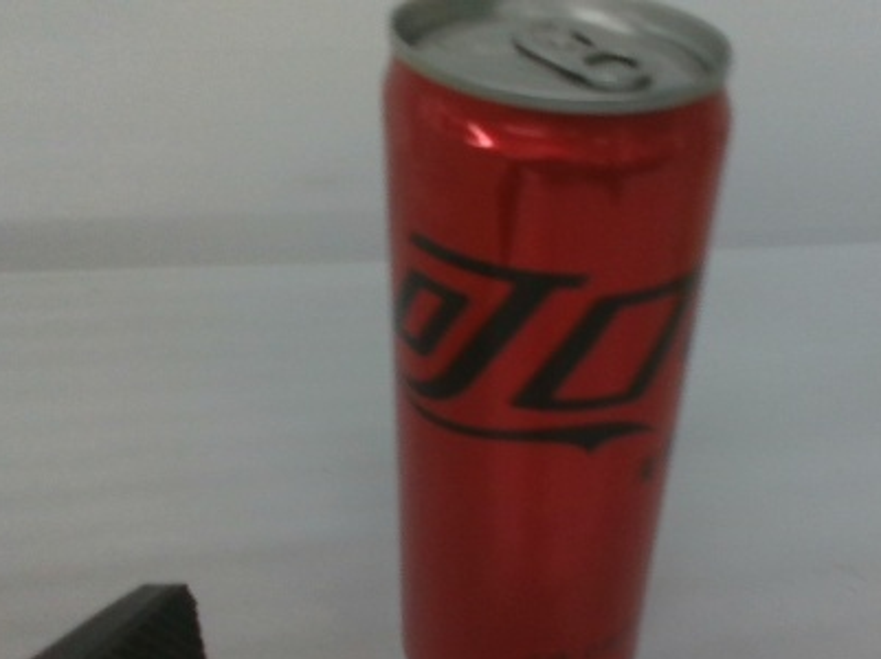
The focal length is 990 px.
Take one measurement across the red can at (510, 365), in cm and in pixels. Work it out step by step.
Physical span ≈ 5.1 cm
Edges: (396, 365), (684, 365)
Apparent span = 684 - 396 = 288 px
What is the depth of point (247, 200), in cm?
42.2
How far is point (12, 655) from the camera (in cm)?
23.8
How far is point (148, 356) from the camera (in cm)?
33.7
